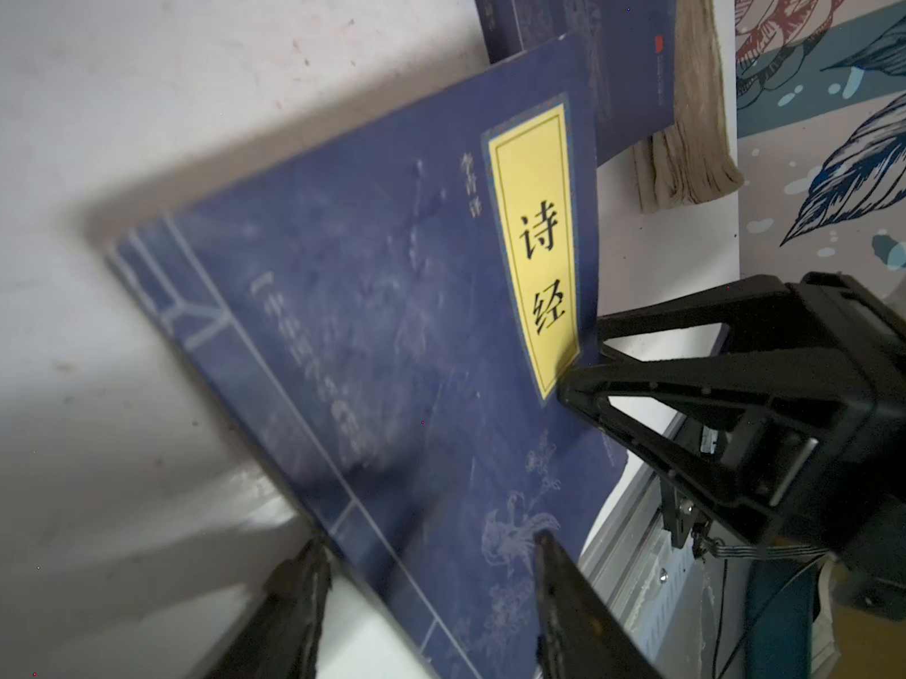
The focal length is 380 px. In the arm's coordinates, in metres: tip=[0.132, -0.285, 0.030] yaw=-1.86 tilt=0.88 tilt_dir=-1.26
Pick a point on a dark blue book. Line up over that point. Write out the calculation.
Dark blue book: pixel (624, 29)
Spot straight below the gripper: (389, 528)
Gap right in the image ~ 0.132 m
Gap up in the image ~ 0.184 m
Image right, in the arm's axes = (cos(yaw), sin(yaw)) = (cos(-1.86), sin(-1.86)) = (-0.285, -0.958)
Image up, in the arm's axes = (-sin(yaw), cos(yaw)) = (0.958, -0.285)
Move = gap right * image right + gap up * image up = 0.132 * (-0.285, -0.958) + 0.184 * (0.958, -0.285) = (0.139, -0.179) m
Goal = tip + move = (0.132, -0.285) + (0.139, -0.179) = (0.271, -0.464) m
Length of the move = sqrt(0.139**2 + (-0.179)**2) = 0.227 m
Lined up already (within 0.02 m)? 0.227 >= 0.02, so no
